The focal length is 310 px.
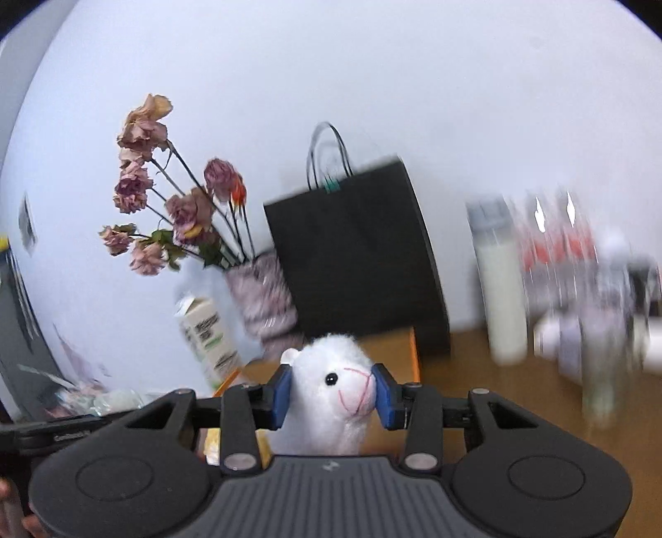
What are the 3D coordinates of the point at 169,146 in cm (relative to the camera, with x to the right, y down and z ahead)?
(-23.4, -21.5, 35.7)

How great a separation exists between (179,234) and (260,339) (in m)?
0.26

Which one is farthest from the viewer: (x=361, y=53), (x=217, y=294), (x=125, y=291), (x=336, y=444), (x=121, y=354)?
(x=121, y=354)

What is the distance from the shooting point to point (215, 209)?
1.527 ft

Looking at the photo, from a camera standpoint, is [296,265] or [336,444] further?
[296,265]

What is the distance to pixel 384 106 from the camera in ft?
1.50

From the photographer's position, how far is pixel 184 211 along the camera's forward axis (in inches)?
16.75

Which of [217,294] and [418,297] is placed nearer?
[418,297]

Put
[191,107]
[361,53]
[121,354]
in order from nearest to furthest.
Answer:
[361,53] < [191,107] < [121,354]

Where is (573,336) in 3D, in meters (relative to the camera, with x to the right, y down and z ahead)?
(0.304, 0.050, 0.298)

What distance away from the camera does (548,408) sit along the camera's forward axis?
0.29 metres

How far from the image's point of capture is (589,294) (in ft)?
1.31

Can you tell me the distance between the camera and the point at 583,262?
38.6cm

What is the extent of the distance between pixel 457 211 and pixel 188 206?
444mm

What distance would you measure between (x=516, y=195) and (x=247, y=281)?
50.2cm

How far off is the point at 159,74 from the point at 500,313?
92.0 cm

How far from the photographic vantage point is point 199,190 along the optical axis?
43.3 centimetres

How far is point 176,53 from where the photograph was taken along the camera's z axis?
0.51 m

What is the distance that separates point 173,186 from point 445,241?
0.64 meters

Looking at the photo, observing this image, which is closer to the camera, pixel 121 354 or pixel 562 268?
pixel 562 268

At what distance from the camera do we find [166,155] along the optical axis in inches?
24.79

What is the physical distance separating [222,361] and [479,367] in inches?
17.91

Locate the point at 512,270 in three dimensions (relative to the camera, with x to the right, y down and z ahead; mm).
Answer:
(239, -36, 359)
